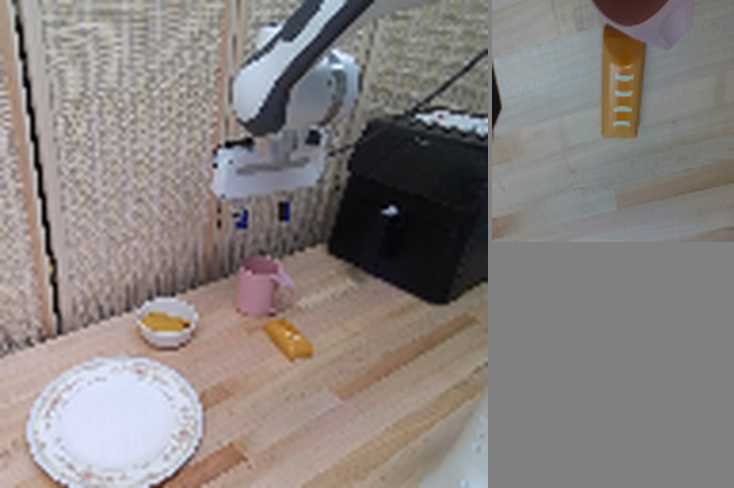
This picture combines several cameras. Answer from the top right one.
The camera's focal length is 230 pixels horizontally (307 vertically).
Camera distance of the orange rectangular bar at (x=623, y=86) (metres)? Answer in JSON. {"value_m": 0.254}
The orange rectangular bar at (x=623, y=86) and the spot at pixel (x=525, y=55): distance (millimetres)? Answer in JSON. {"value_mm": 112}
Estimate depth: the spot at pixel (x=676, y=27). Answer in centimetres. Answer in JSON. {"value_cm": 17.0}
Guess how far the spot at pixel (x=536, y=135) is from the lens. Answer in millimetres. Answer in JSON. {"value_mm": 302}
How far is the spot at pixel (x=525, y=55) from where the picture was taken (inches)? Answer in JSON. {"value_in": 10.3}
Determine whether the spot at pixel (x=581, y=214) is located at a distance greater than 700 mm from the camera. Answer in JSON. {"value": false}
